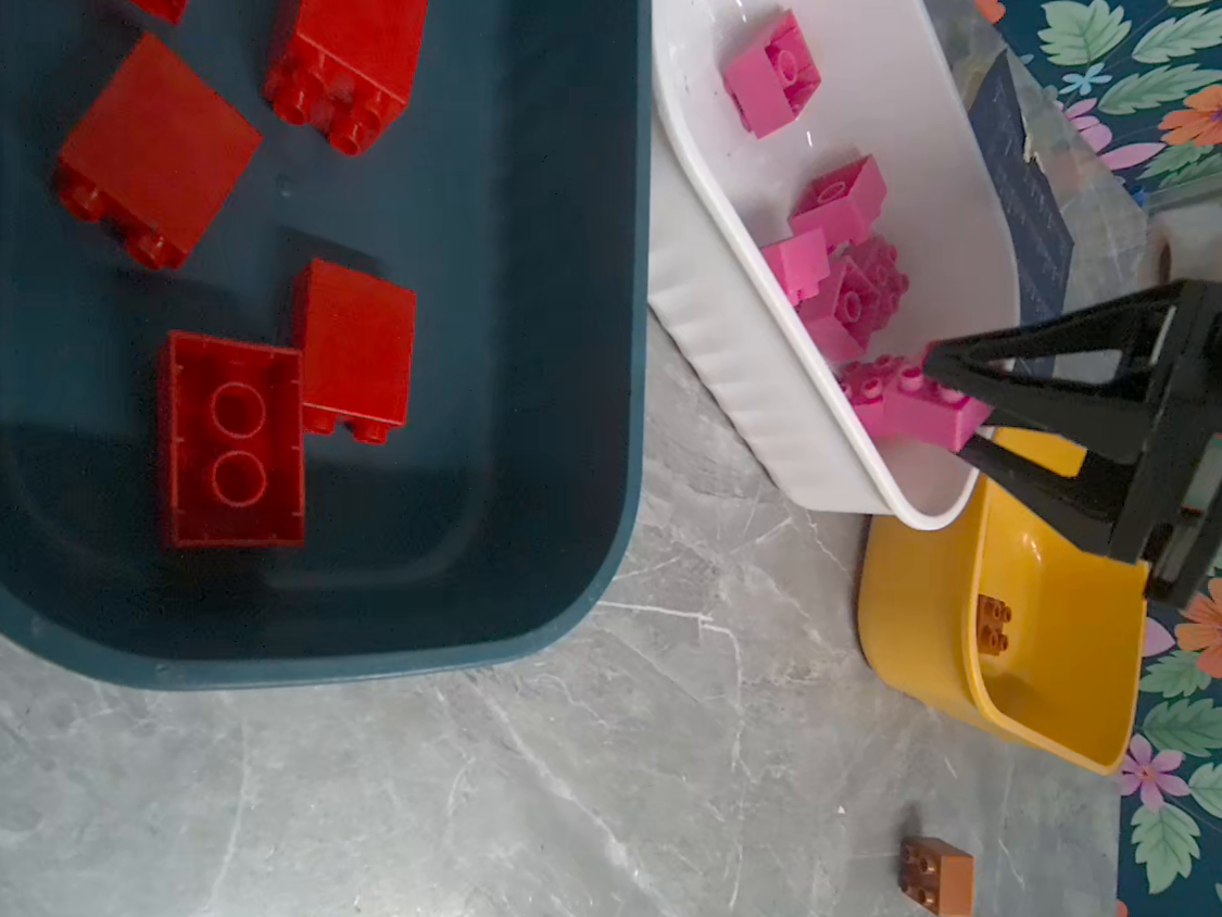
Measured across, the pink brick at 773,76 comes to 40 mm.
